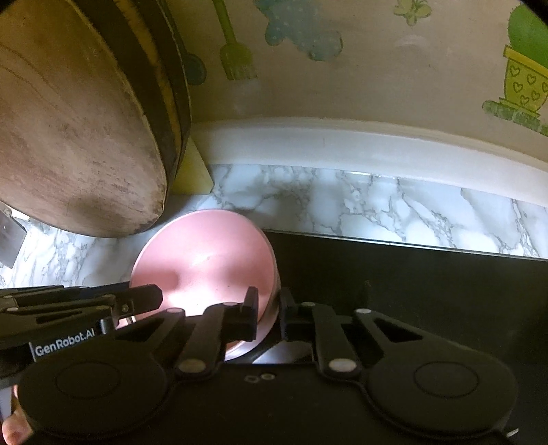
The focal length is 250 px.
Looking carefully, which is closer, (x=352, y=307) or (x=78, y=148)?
(x=78, y=148)

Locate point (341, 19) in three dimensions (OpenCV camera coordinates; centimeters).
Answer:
(5.4, -15.9, 13.4)

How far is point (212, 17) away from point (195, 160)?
144 mm

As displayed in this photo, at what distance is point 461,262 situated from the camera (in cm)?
18.3

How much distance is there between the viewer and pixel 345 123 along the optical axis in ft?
0.72

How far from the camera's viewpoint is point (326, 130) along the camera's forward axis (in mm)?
228

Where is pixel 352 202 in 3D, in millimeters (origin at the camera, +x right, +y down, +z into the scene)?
(84, -31, 245)

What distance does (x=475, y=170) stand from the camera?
20.1 cm

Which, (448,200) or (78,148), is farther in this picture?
(448,200)

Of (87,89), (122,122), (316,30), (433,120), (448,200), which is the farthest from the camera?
(448,200)

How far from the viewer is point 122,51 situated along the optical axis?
0.266 ft

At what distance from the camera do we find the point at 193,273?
19.6cm

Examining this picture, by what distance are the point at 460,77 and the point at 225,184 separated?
0.27 m

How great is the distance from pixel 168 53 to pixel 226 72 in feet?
0.31

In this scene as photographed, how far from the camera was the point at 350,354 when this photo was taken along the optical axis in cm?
6.1

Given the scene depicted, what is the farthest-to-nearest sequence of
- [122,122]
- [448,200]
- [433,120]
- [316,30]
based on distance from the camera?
1. [448,200]
2. [433,120]
3. [316,30]
4. [122,122]

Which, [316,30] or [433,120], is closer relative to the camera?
[316,30]

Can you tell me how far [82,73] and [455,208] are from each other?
0.32 meters

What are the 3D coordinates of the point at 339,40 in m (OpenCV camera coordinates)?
(0.055, -0.150, 0.151)

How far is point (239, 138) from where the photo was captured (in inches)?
10.42

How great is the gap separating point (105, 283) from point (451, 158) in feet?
1.35

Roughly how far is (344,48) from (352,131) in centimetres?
8.4

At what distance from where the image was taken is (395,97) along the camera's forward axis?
0.18 metres
